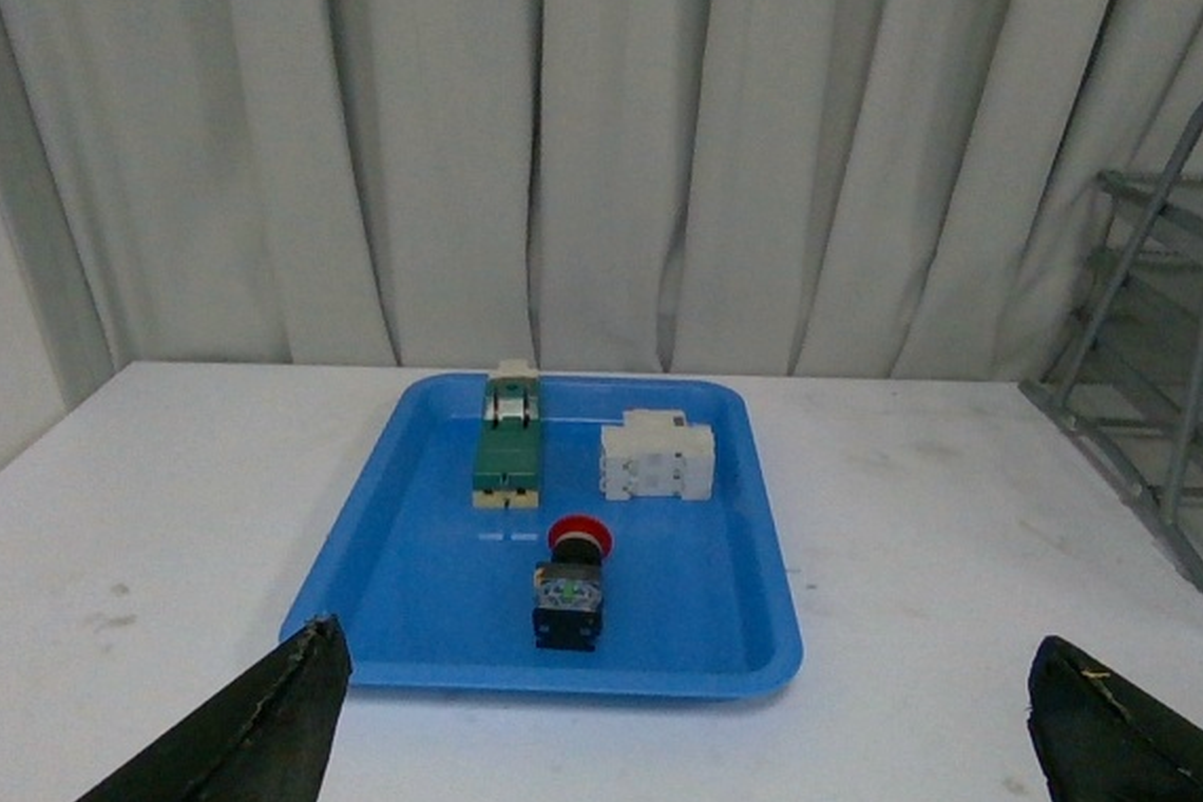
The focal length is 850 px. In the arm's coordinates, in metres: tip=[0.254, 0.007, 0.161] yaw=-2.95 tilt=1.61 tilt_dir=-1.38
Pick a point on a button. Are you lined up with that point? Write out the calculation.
Button: pixel (573, 585)
Where the gripper would land if lowered vertically: below the picture
Gap right in the picture ≈ -0.017 m
Gap up in the picture ≈ 0.293 m
Picture right, in the arm's axes = (cos(yaw), sin(yaw)) = (cos(-2.95), sin(-2.95)) = (-0.982, -0.190)
Picture up, in the arm's axes = (-sin(yaw), cos(yaw)) = (0.190, -0.982)
Move = gap right × picture right + gap up × picture up = -0.017 × (-0.982, -0.190) + 0.293 × (0.190, -0.982) = (0.072, -0.284) m
Target = tip + move = (0.254, 0.007) + (0.072, -0.284) = (0.326, -0.277) m
Length of the move = √(0.072² + (-0.284)²) = 0.293 m
Lined up (within 0.02 m)? 0.293 ≥ 0.02, so no
